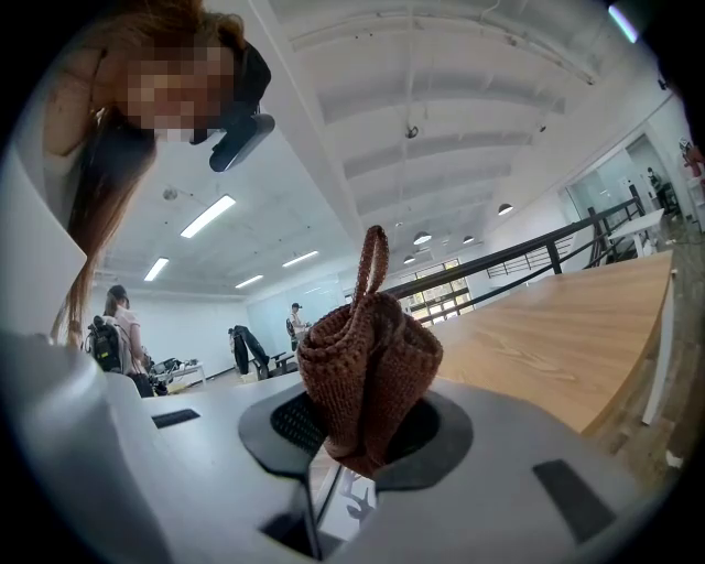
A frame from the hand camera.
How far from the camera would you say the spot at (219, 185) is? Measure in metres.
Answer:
I'd estimate 2.384 m.
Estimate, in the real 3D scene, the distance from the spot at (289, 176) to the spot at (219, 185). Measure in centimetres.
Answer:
Best guess: 139.3 cm.
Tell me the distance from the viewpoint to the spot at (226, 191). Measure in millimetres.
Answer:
I'd say 2587 mm.
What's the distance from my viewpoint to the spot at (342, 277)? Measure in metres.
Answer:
6.859 m from the camera.
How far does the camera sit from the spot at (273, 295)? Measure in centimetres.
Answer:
Looks like 695.5 cm.
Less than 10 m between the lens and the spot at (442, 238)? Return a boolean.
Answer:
True
